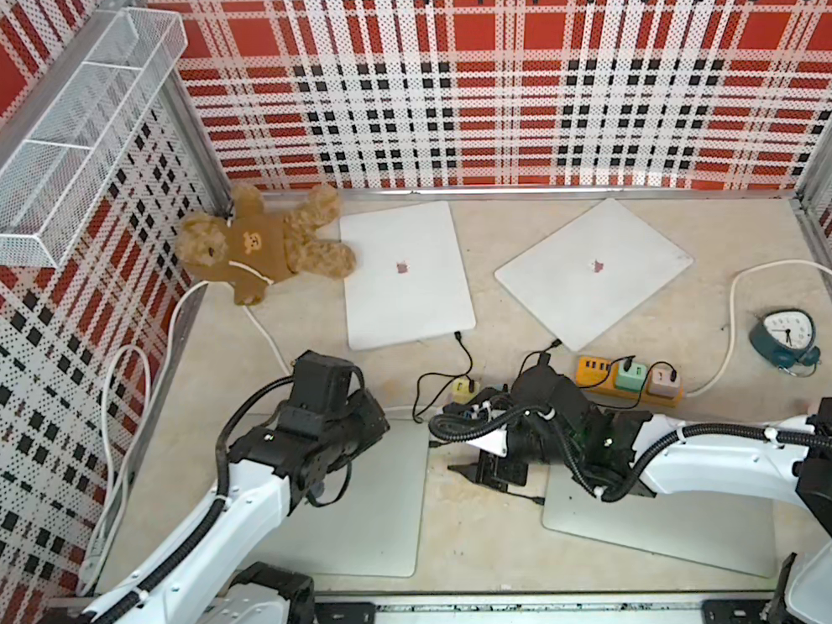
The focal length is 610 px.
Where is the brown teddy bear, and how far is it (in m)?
(251, 247), 1.047 m
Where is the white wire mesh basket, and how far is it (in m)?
(33, 212), 0.695 m
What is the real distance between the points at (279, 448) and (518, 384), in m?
0.255
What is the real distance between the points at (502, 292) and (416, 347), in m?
0.179
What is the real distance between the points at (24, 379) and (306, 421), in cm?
38.0
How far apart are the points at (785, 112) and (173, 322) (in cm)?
116.1
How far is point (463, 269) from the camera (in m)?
1.106
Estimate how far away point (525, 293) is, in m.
1.084
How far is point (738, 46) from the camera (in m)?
1.033
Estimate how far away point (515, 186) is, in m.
1.281
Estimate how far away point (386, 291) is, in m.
1.083
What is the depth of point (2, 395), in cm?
71.6
